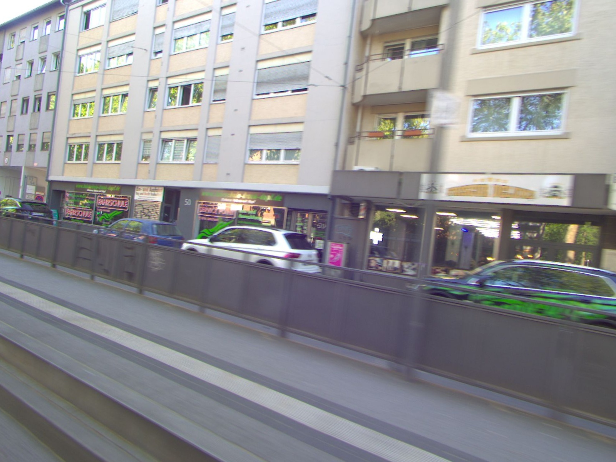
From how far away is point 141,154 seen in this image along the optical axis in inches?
826

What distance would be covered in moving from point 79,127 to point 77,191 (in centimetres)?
407

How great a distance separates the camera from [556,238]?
12703mm

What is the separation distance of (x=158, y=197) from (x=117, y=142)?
5.12m

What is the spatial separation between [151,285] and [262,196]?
420 inches

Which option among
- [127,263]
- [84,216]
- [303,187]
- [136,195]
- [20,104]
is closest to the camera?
[127,263]

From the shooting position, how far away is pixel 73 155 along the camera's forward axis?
88.3ft

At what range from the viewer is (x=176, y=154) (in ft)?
64.5

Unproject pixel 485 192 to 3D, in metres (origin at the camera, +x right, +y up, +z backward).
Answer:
(4.65, 0.96, -10.12)

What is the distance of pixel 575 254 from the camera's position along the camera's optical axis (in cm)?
1245

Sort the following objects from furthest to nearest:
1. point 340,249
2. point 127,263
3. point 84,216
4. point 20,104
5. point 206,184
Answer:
1. point 20,104
2. point 84,216
3. point 206,184
4. point 340,249
5. point 127,263

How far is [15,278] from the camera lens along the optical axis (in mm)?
6021

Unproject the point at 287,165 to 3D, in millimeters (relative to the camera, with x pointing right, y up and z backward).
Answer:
(-855, 2591, -15830)

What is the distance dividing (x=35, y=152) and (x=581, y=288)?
32.8 metres

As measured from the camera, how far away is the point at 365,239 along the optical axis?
44.7ft

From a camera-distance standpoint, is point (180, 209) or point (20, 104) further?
point (20, 104)

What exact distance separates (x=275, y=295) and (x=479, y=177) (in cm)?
766

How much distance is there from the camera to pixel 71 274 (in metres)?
7.22

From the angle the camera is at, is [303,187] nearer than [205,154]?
Yes

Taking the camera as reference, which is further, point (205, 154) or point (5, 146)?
point (5, 146)

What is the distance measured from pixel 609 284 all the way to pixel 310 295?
5.67 meters

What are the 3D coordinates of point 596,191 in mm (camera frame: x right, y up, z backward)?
(6708, 872, -9030)

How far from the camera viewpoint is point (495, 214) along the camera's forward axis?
11949 mm
